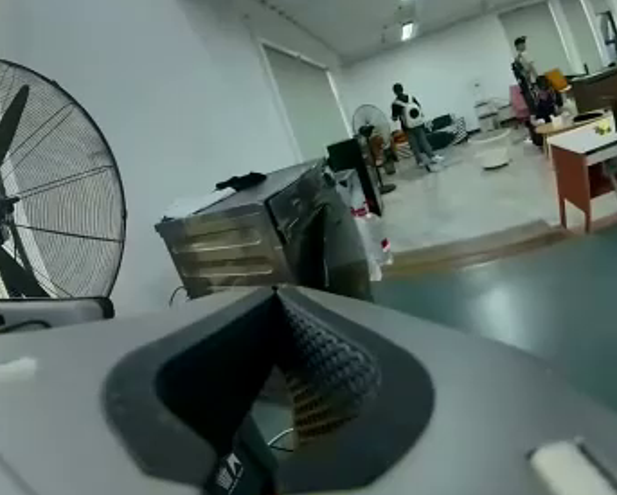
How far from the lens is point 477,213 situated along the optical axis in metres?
2.540

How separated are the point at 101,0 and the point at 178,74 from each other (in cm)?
64.1

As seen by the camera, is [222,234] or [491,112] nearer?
[222,234]

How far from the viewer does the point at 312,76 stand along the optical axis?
13.948 ft

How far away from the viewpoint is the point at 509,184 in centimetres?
277.6

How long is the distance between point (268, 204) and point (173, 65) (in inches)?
52.73

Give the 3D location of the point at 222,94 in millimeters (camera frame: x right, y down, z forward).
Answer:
(-639, -1103, 1709)

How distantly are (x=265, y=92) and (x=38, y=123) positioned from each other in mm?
2262

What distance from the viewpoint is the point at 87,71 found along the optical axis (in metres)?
0.805

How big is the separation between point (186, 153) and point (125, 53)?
663 millimetres

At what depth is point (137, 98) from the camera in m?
1.074

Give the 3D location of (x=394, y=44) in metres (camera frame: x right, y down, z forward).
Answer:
(2.165, -4.503, 4.980)

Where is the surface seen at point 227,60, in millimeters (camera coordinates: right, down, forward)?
(-658, -1497, 1784)

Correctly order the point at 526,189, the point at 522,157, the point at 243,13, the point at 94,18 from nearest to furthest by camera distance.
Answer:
the point at 94,18
the point at 243,13
the point at 526,189
the point at 522,157

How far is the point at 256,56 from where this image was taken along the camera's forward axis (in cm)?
223.0

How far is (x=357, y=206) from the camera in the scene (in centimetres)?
239.3

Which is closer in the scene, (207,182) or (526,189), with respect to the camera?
(207,182)

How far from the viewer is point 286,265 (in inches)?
30.00

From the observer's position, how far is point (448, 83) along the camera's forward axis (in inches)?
200.12

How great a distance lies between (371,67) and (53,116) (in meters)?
6.668

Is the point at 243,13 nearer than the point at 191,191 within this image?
No

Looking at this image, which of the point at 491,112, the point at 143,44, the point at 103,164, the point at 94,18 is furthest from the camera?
the point at 491,112

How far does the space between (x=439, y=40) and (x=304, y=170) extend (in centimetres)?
635.7
